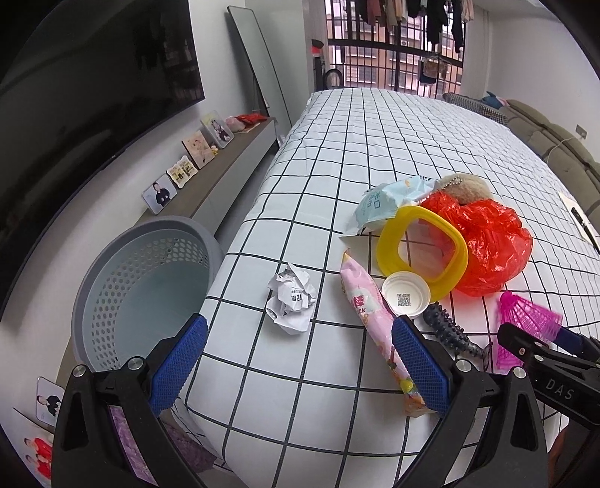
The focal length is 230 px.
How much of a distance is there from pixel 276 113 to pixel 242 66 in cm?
56.3

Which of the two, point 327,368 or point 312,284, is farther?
point 312,284

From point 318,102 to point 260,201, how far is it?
541 millimetres

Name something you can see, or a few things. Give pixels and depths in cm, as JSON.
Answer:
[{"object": "bed", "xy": [375, 149], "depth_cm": 34.6}, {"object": "grey basket", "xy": [146, 285], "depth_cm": 35.1}]

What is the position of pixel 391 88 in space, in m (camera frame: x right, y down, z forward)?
(1.520, -2.710, 2.893)

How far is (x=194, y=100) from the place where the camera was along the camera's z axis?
95.7 centimetres

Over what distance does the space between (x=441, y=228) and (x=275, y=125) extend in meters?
1.899

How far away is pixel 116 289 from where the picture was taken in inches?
11.70

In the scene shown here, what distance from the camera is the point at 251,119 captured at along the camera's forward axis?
142.4 centimetres

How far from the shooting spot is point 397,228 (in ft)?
0.537

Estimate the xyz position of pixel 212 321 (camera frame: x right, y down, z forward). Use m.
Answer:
(-0.069, 0.055, 0.167)

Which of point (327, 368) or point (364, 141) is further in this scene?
point (364, 141)

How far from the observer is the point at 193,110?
1069 millimetres

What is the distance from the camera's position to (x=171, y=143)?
3.188ft

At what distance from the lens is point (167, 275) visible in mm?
369

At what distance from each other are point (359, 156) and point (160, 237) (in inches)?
13.28

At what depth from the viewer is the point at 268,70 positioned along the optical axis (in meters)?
1.543
